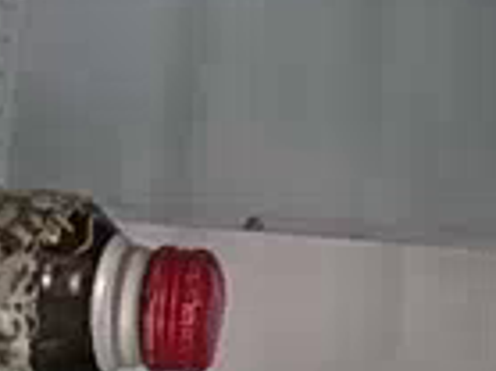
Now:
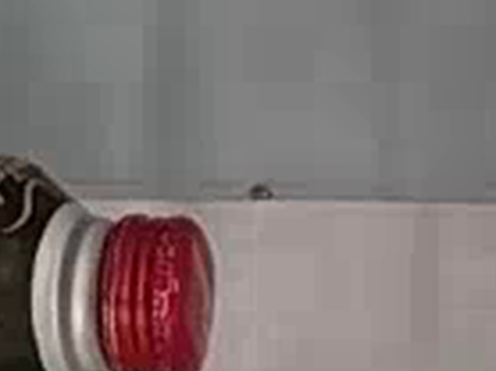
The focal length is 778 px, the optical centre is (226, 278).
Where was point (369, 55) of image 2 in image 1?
[355, 114]
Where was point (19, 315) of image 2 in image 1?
[81, 316]
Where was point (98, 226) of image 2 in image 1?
[141, 253]
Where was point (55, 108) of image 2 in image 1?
[83, 140]
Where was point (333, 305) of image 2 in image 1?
[312, 323]
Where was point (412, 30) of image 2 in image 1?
[392, 96]
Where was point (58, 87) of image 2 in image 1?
[87, 122]
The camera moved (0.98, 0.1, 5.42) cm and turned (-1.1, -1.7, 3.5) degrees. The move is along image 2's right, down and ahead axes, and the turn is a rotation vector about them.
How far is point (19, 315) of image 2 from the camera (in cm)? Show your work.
Same point in image 1: (81, 316)
Lens distortion: small
Corrected for the turn = (81, 316) rotated by (1.1, 1.7, -3.5) degrees = (107, 309)
Parallax in x = 107 − 19 = 88 px
Pixels from centre = 107 − 226 = -119 px
Depth = (focal length × move right − pixels from centre × move ahead) ÷ parallax = (778 × 0.98 − (-119) × 5.42) ÷ 88 = (762.44 − (-644.98)) ÷ 88 = 1407.42 ÷ 88 = 16.0 cm
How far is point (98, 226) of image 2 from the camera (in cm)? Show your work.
Same point in image 1: (141, 253)
Lens distortion: small
Corrected for the turn = (141, 253) rotated by (1.1, 1.7, -3.5) degrees = (162, 243)
Parallax in x = 162 − 98 = 64 px
Pixels from centre = 162 − 226 = -64 px
Depth = (focal length × move right − pixels from centre × move ahead) ÷ parallax = (778 × 0.98 − (-64) × 5.42) ÷ 64 = (762.44 − (-346.88)) ÷ 64 = 1109.32 ÷ 64 = 17.3 cm
